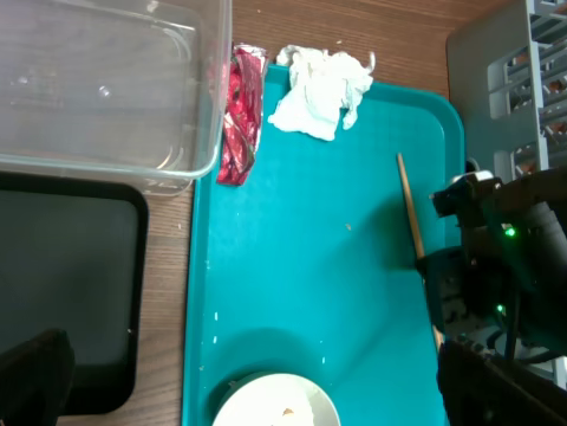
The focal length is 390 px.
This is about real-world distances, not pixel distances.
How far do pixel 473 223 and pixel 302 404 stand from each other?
0.228 metres

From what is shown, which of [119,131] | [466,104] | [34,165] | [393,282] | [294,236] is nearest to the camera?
[34,165]

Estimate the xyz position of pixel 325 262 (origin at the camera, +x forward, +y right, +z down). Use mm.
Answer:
(406, 43, 51)

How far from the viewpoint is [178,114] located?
1.221 feet

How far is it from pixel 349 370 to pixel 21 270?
32.7cm

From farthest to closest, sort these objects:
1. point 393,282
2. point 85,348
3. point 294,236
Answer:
point 393,282 > point 294,236 > point 85,348

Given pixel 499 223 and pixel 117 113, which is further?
pixel 117 113

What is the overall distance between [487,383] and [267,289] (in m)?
0.312

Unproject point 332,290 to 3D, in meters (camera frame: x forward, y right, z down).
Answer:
(0.405, 0.050, 0.081)

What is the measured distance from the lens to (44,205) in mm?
326

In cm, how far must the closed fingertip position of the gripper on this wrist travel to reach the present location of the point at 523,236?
21.0

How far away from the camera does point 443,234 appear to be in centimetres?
45.6

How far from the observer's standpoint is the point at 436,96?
456 millimetres

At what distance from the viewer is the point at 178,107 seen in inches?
14.68

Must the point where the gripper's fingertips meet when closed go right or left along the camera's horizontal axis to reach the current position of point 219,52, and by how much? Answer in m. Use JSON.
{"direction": "left", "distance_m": 0.041}

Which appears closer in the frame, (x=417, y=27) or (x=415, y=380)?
(x=415, y=380)

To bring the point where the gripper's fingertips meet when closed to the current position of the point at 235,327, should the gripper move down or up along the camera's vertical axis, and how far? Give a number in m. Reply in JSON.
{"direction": "down", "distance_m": 0.076}

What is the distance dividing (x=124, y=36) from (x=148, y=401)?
34.5 centimetres

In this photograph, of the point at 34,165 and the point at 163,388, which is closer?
the point at 34,165

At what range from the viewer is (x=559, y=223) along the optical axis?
227 millimetres

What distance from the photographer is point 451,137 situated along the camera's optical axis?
46.5cm

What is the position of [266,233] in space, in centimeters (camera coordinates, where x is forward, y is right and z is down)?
(38.9, -1.8, 2.1)

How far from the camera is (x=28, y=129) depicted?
0.327 meters

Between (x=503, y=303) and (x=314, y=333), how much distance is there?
17.5cm

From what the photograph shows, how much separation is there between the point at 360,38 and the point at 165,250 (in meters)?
0.325

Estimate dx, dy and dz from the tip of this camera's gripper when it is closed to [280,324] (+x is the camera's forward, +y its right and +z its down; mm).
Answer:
(289, 4, 77)

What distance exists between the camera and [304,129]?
405 millimetres
